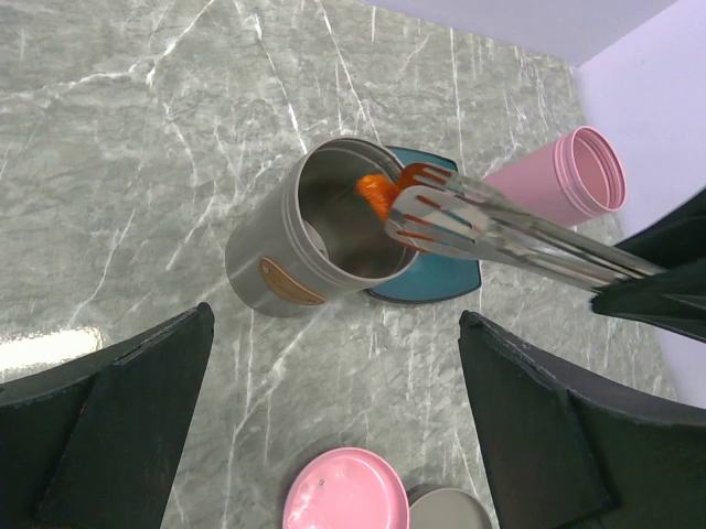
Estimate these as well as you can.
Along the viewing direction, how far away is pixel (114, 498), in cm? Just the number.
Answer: 9.0
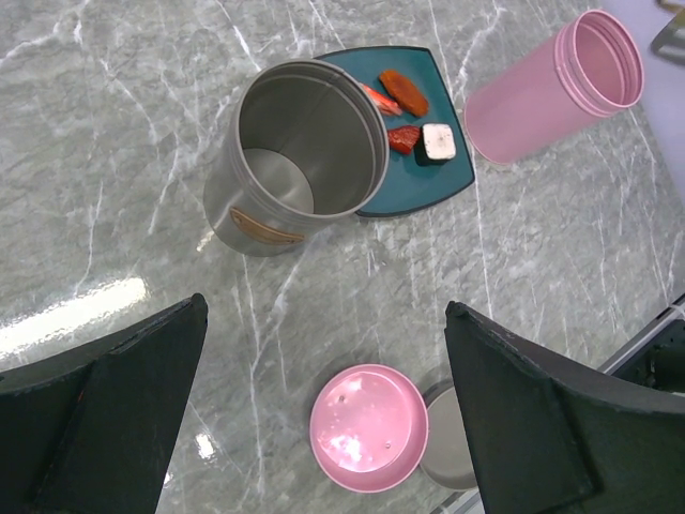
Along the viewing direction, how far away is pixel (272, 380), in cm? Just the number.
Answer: 38.3
